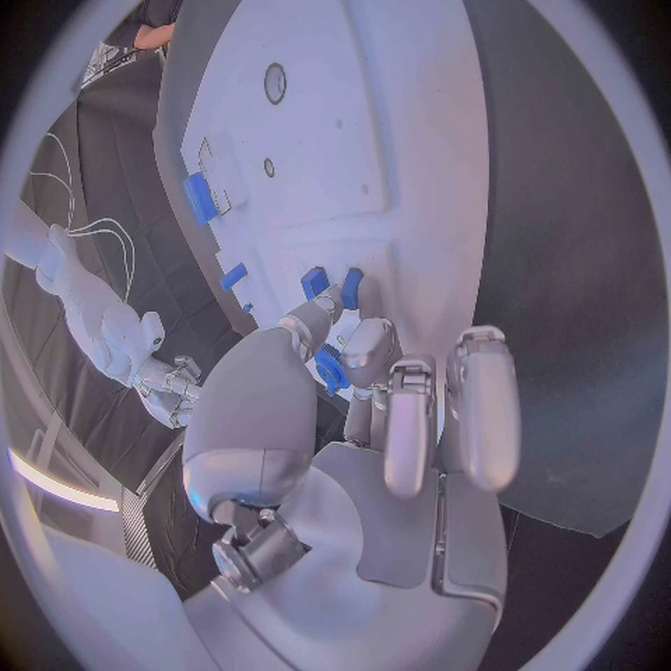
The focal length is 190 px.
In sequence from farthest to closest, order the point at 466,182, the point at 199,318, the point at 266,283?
the point at 199,318 > the point at 266,283 > the point at 466,182

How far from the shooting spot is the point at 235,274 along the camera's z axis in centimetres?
22.5

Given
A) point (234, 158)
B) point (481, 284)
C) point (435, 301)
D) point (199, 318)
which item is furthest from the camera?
point (199, 318)

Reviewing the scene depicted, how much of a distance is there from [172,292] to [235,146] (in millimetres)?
1062

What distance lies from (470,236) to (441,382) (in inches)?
3.81

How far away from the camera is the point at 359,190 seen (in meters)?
0.091

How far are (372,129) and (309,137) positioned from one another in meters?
0.041

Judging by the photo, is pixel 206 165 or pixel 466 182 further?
pixel 206 165

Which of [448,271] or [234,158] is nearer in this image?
[448,271]

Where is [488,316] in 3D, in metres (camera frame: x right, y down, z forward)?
(0.089, -0.010, 0.092)

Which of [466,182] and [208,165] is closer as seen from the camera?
[466,182]

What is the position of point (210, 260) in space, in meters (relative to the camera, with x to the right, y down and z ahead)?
(-0.328, -0.158, 0.403)

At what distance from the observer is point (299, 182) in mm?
111

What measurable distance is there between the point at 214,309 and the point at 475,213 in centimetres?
136.1

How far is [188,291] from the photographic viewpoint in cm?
88.7

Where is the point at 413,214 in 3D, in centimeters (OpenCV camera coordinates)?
(3.9, -5.3, 8.8)

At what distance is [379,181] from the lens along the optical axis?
0.082 m

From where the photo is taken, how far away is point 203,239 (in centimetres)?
35.4

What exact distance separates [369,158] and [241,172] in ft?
0.476

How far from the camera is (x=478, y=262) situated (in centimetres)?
7.9

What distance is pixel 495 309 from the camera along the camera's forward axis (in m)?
0.088

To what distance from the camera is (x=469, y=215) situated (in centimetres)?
7.1

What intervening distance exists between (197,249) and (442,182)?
0.606 metres
